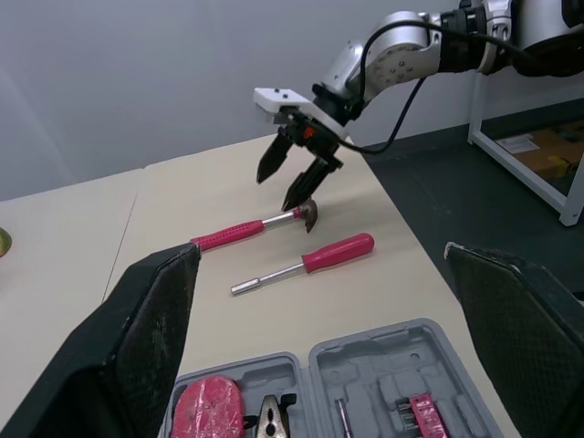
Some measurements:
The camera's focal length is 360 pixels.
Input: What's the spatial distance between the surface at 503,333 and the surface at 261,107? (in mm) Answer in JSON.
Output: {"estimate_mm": 345}
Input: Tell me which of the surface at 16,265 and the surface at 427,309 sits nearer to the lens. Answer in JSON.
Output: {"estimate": "surface at 427,309"}
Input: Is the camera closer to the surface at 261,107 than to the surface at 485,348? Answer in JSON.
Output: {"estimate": false}
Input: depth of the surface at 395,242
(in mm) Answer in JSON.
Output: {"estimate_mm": 430}
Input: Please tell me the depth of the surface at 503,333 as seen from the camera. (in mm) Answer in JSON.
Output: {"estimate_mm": 76}
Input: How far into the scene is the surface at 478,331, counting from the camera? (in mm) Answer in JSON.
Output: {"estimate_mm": 86}
